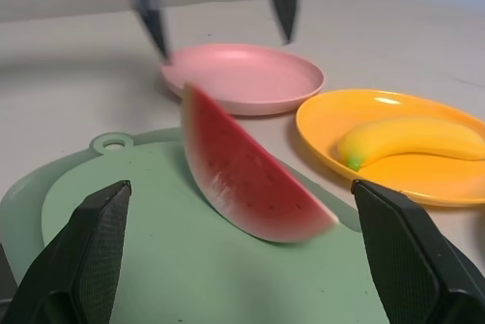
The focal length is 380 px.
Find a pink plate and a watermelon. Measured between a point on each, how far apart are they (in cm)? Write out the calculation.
Pink plate: pixel (252, 79), depth: about 45.8 cm
Watermelon: pixel (246, 185), depth: about 23.3 cm
Difference in the image plane: about 12.1 cm
Depth difference = 45.8 - 23.3 = 22.5 cm
Straight-line distance = sqrt(difference in the image plane^2 + depth difference^2) = sqrt(12.1^2 + 22.5^2) = 25.5 cm
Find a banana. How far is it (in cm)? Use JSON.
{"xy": [373, 141], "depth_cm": 30.9}
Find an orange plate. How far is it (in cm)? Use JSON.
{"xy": [433, 180], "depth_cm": 30.4}
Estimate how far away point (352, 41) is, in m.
0.64
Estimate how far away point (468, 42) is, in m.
0.68
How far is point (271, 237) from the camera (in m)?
0.23
